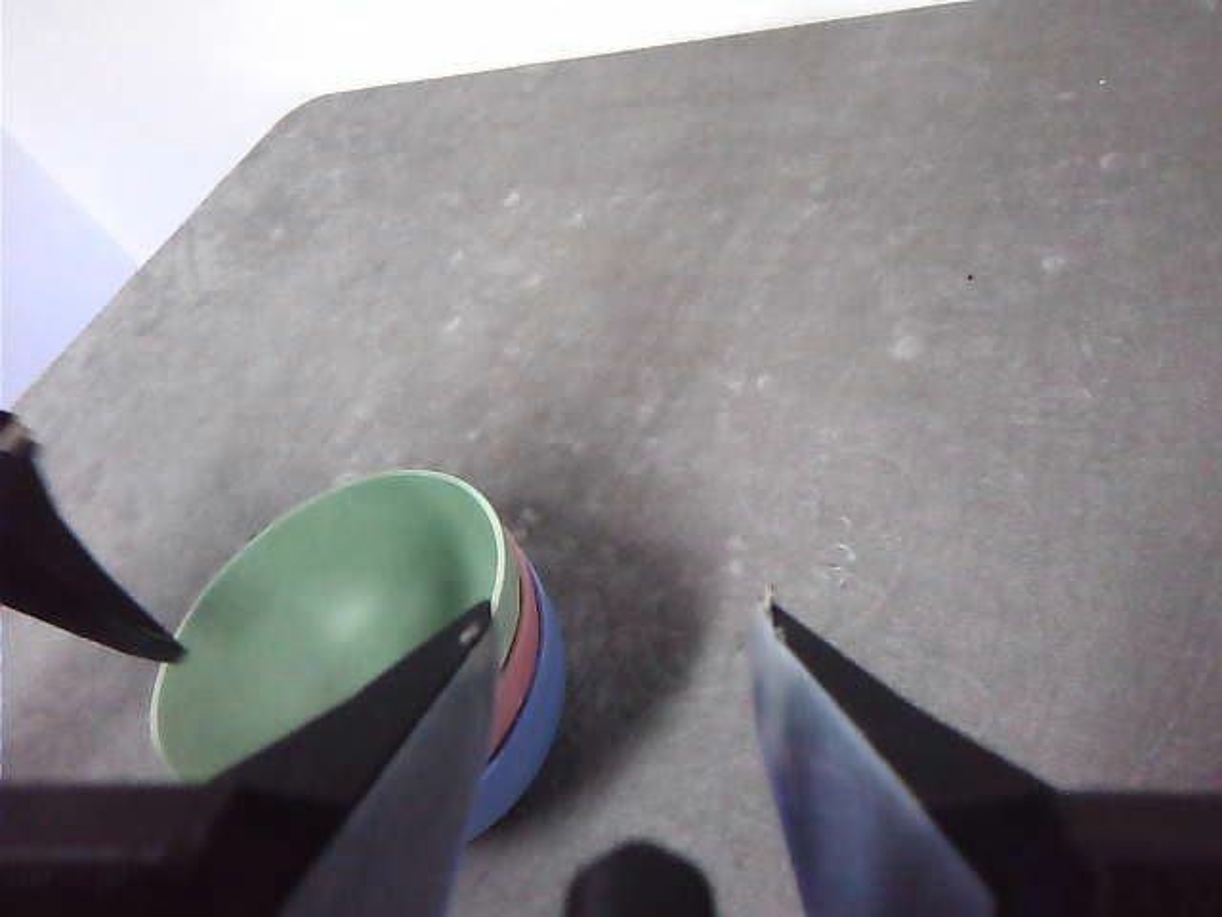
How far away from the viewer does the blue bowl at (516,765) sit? The distance between the lens and the blue bowl at (516,765) is 331 mm.
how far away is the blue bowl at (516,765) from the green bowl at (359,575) Taking depth into account, the green bowl at (359,575) and the blue bowl at (516,765) are 126 mm apart.
